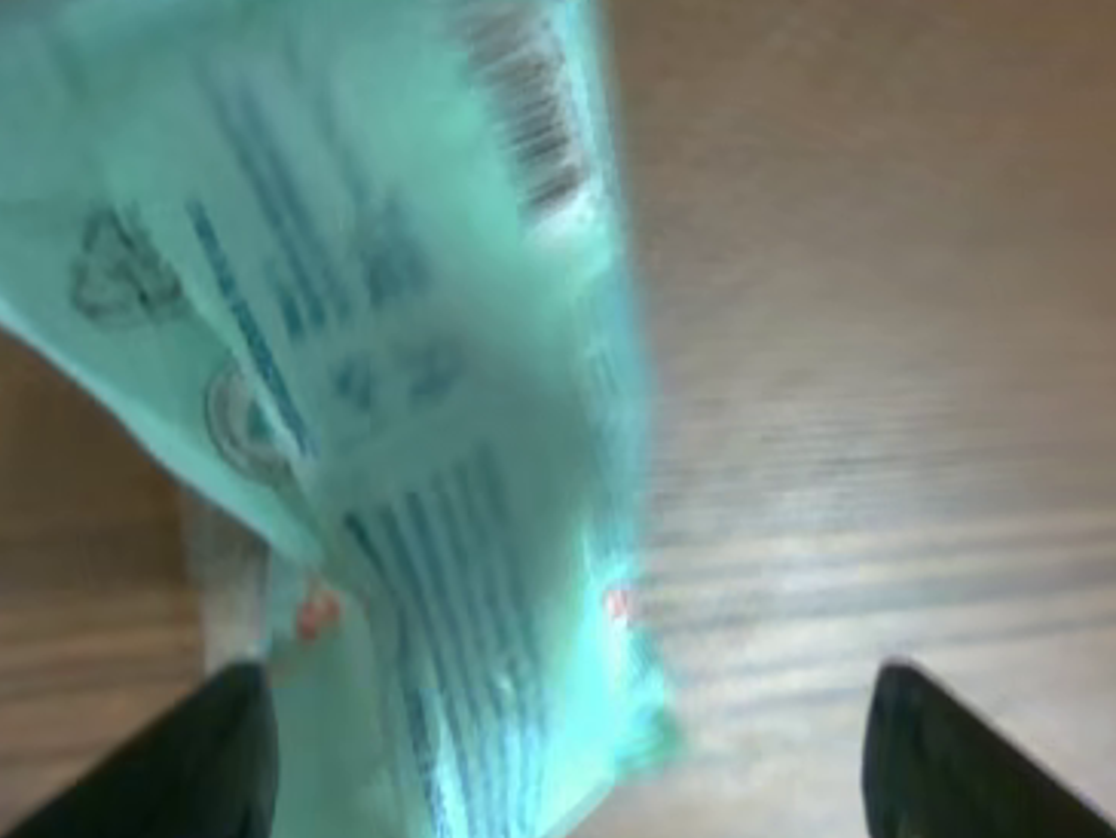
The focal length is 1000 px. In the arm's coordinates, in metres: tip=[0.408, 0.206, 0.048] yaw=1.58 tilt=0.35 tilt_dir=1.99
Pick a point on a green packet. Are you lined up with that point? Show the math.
Green packet: at (230, 154)
Going straight down, the gripper lands at: (441, 498)
Error right in the image ≈ -0.026 m
Error up in the image ≈ 0.052 m
Image right, in the arm's axes = (cos(yaw), sin(yaw)) = (cos(1.58), sin(1.58)) = (-0.009, 1.000)
Image up, in the arm's axes = (-sin(yaw), cos(yaw)) = (-1.000, -0.009)
Move = error right * image right + error up * image up = -0.026 * (-0.009, 1.000) + 0.052 * (-1.000, -0.009) = (-0.052, -0.026) m
Target = tip + move = (0.408, 0.206) + (-0.052, -0.026) = (0.356, 0.180) m
Length of the move = sqrt((-0.052)^2 + (-0.026)^2) = 0.058 m
Lined up (within 0.02 m)? 0.058 >= 0.02, so no
